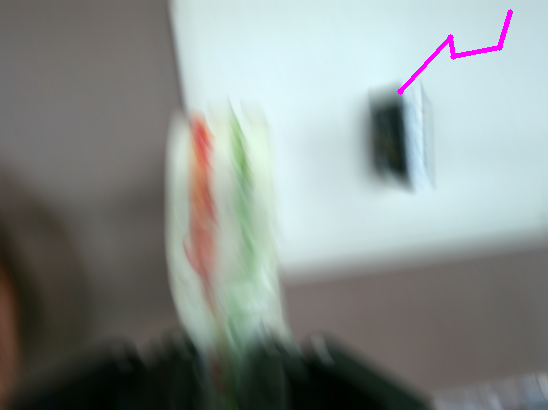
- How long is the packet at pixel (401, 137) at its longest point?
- ~73 mm
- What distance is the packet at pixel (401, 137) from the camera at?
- ~270 mm
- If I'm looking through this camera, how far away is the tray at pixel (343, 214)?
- ~329 mm
